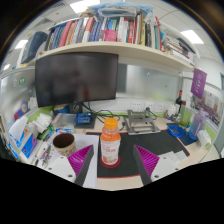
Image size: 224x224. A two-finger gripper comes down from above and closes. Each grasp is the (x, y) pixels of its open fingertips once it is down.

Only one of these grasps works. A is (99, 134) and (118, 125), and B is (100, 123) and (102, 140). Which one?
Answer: A

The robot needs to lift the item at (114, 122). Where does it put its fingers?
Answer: [[99, 134], [122, 128]]

